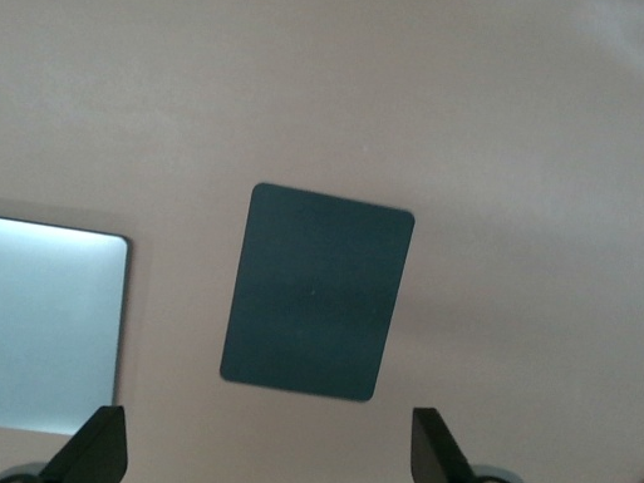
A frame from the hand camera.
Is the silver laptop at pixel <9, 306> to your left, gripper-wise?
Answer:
yep
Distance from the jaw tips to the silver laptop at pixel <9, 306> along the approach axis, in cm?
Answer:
Around 30.2 cm to go.
